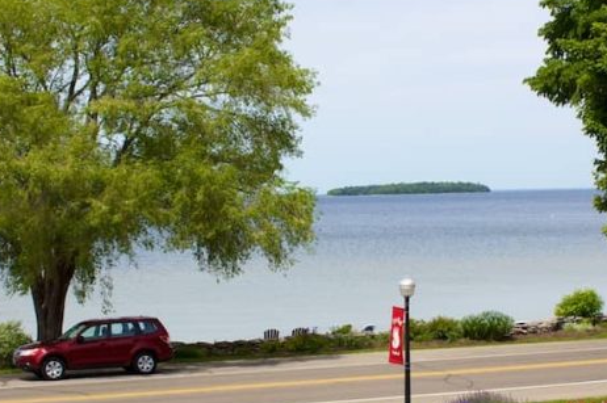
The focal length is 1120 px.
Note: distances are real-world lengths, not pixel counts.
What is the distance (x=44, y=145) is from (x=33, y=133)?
1.42 feet

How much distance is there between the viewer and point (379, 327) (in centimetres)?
5691

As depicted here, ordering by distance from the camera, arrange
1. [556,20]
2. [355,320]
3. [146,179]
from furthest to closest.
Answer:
[355,320], [556,20], [146,179]

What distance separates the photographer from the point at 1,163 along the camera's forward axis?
30765 millimetres

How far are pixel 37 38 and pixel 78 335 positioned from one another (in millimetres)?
9102

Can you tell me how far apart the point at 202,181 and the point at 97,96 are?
5049 mm

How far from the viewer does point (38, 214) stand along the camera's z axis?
103 ft

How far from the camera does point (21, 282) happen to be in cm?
3371

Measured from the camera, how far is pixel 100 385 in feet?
101

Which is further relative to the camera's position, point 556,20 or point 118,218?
point 556,20

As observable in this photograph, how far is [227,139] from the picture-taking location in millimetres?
35563

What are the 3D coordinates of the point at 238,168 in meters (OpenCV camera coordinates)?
(-2.07, -1.04, 35.98)

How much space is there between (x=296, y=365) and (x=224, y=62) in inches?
379

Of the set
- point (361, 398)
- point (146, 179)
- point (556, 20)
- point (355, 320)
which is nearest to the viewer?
point (361, 398)

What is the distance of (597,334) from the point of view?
40418 millimetres

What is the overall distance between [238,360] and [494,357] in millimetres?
8308

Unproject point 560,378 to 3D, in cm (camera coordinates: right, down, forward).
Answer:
(685, 473, 2929)

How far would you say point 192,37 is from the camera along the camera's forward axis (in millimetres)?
34650

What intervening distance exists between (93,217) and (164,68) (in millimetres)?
6484

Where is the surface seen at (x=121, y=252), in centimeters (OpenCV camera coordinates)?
(-567, 161, 3524)

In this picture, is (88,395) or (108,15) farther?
(108,15)

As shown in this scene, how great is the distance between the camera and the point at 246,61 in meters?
34.7

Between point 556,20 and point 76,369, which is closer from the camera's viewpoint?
point 76,369
